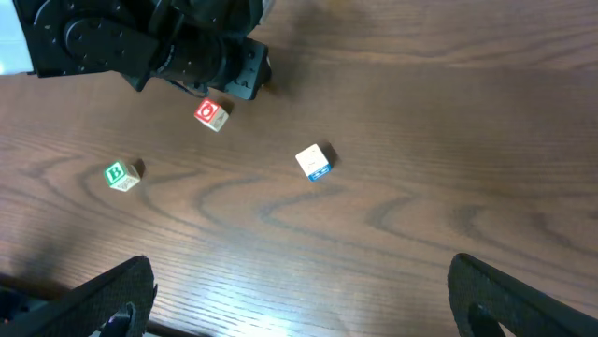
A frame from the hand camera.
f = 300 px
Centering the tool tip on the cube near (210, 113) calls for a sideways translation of 5 in left.
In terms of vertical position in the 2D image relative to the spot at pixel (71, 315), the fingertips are further up.
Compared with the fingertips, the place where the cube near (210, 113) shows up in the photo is higher.
